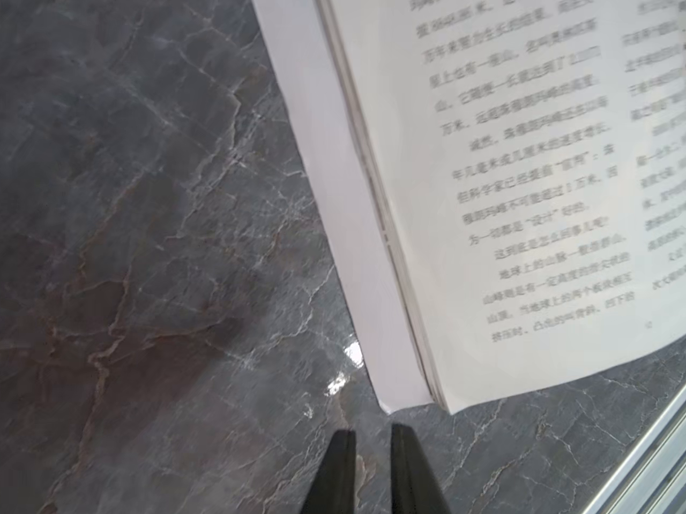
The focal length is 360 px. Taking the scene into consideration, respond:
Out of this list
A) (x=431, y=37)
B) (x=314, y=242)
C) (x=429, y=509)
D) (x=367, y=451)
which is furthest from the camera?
(x=367, y=451)

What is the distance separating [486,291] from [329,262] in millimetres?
68

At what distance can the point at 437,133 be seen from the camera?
0.134 meters

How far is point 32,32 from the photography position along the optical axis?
0.123m

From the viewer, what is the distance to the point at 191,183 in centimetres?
14.0

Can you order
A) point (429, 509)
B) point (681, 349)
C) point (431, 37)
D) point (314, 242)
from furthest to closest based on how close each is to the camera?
point (681, 349)
point (314, 242)
point (431, 37)
point (429, 509)

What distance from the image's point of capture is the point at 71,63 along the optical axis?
0.414 ft

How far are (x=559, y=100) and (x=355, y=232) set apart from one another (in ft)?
0.294

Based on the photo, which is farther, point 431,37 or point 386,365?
point 386,365

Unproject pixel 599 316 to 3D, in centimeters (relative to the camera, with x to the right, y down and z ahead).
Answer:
(10.9, 2.3, 14.5)

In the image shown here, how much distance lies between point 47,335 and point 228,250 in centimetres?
6.7

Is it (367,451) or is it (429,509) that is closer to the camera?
(429,509)

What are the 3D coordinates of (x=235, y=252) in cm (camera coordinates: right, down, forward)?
(-4.2, -0.2, 14.7)

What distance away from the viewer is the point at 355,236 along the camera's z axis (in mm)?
154

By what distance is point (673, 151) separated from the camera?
0.125 meters

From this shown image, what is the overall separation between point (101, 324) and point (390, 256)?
0.369 feet

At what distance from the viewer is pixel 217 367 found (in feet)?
0.502

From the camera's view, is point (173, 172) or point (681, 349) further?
point (681, 349)

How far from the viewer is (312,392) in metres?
0.163

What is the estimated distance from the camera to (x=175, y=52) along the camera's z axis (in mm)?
131

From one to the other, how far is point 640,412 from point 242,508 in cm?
23.1

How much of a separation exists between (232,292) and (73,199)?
0.061m

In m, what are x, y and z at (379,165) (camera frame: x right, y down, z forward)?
(0.015, -0.035, 0.145)
